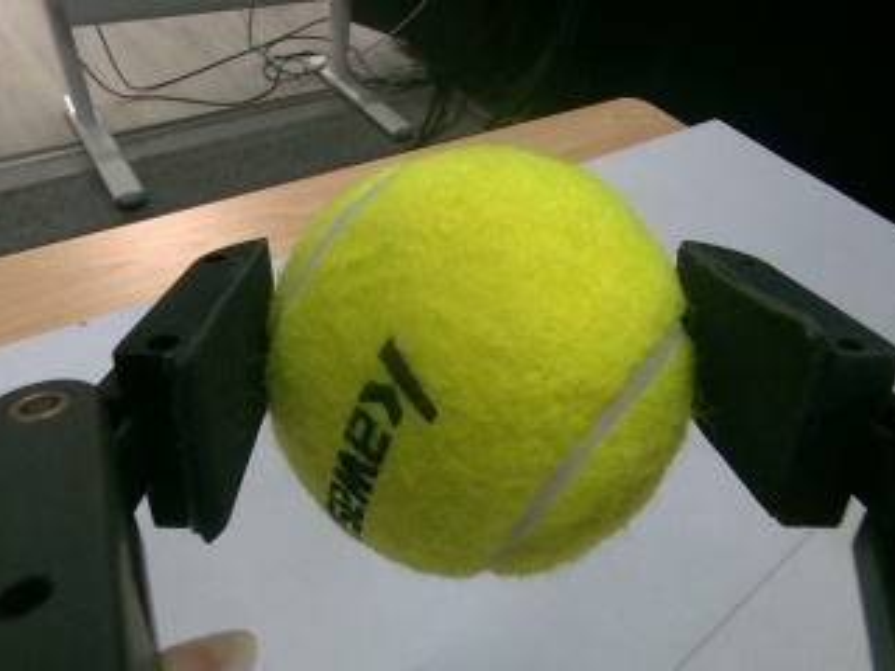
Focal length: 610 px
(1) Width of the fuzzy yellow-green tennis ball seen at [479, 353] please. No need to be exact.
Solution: 5 cm
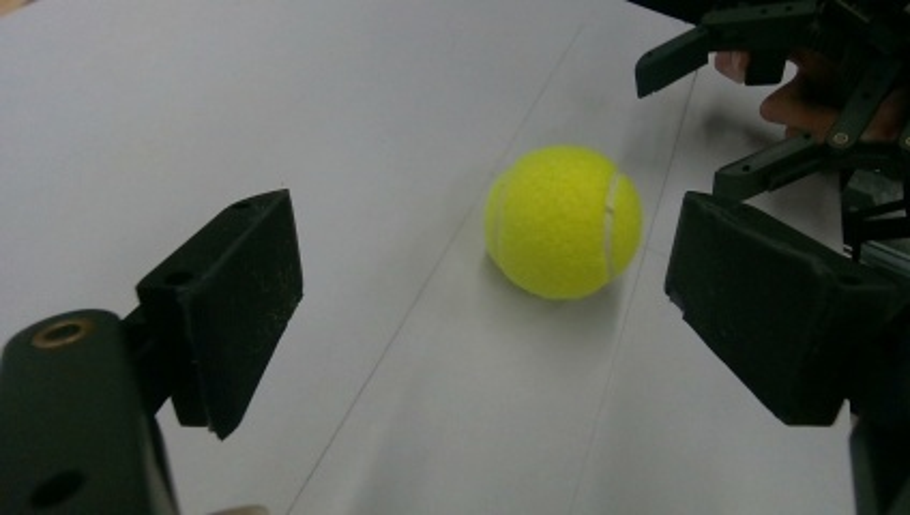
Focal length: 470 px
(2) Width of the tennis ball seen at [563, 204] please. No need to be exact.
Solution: 6 cm
